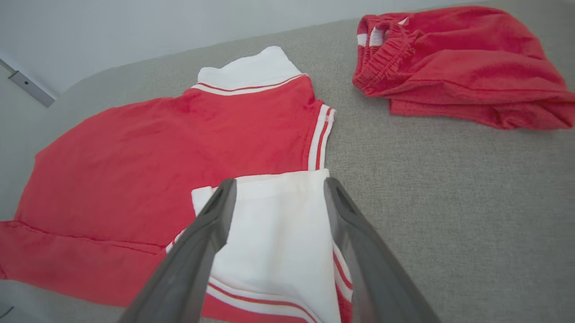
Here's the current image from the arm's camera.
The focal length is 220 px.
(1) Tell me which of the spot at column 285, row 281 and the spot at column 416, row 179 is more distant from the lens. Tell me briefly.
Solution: The farther one is the spot at column 416, row 179.
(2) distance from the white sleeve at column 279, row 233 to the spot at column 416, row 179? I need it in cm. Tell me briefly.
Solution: 11.6 centimeters
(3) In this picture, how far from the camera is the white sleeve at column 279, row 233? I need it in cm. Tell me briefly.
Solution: About 16.7 centimeters from the camera.
